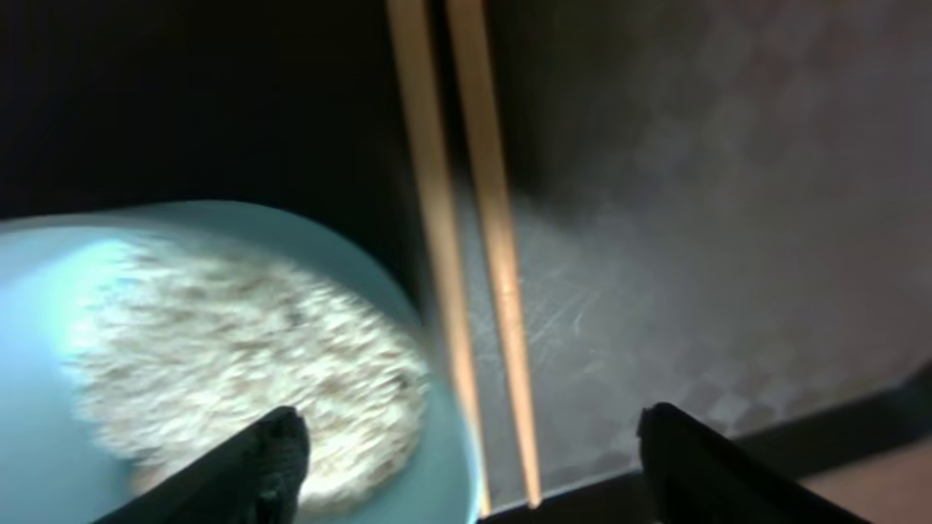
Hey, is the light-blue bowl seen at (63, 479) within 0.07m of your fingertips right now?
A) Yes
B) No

B

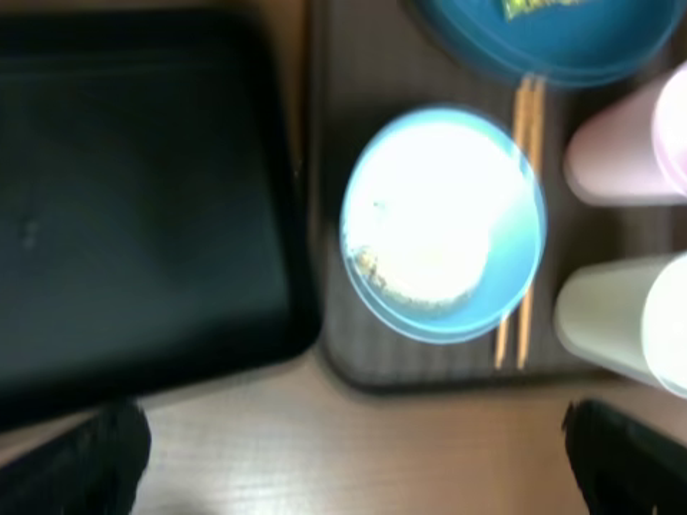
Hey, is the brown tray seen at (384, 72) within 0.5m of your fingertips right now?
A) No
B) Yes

B

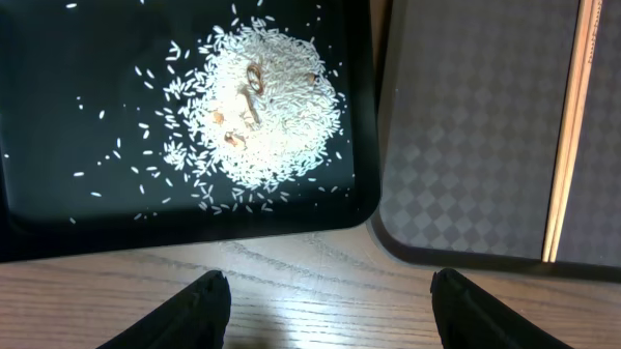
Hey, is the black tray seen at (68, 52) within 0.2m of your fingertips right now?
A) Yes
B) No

B

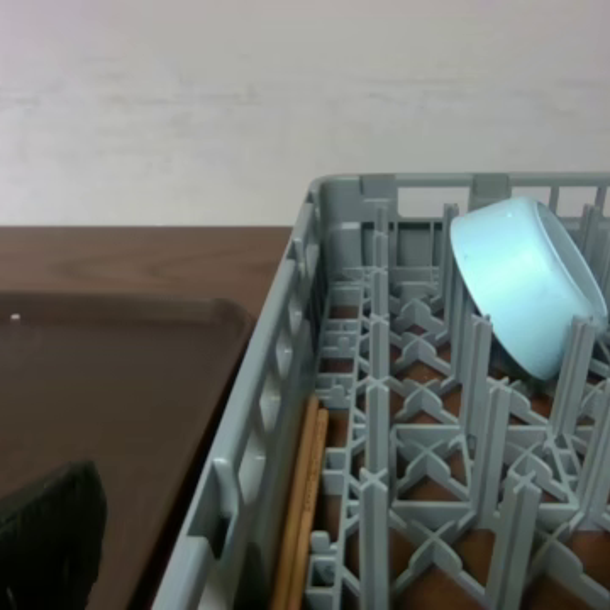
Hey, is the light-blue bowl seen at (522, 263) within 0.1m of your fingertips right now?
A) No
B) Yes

A

